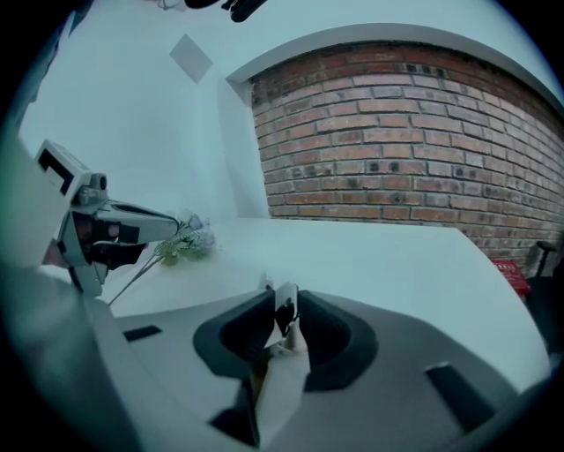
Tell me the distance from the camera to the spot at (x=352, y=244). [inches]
10 inches
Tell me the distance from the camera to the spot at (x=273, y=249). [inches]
11 inches
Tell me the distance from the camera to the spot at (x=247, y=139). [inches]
22 inches
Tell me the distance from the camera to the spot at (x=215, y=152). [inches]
19 inches
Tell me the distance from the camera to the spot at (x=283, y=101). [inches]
19 inches
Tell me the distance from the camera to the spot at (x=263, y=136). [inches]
23 inches
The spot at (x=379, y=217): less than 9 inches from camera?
no
